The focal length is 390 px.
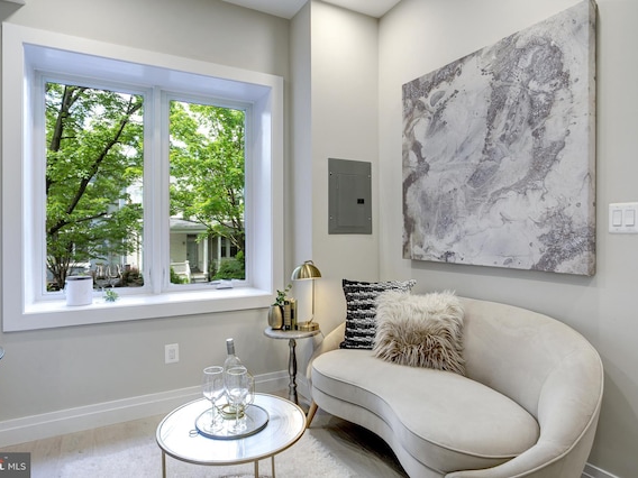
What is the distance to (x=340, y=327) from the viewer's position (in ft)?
8.53

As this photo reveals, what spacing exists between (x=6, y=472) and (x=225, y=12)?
118 inches

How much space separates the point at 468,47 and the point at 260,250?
202 cm

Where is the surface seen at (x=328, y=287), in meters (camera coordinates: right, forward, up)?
(0.07, 2.89, -0.36)

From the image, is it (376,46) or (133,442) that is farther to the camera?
(376,46)

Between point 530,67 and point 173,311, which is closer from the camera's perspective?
point 530,67

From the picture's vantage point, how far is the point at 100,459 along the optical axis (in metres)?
2.03

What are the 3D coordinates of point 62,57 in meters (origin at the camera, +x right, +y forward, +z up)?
(-1.59, 2.41, 1.12)

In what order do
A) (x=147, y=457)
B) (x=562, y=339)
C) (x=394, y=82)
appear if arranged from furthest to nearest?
(x=394, y=82)
(x=147, y=457)
(x=562, y=339)

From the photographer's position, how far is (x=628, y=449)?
169 cm

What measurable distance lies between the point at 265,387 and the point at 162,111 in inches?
87.2

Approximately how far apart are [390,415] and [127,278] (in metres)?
2.09

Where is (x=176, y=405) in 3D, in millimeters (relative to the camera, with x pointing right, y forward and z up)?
(-960, 2644, -1125)

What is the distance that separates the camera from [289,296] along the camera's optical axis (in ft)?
9.95

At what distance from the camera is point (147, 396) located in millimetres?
2568

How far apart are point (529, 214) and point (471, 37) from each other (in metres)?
1.15

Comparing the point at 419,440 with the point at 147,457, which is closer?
the point at 419,440

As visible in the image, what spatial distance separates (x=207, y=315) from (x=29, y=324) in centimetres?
102

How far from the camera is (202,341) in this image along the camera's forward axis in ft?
9.03

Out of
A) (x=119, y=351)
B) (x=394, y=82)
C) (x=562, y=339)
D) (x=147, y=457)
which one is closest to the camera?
(x=562, y=339)

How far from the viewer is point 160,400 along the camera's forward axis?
2597mm

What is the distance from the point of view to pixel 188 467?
6.44 ft

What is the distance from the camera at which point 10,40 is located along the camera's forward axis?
85.7 inches
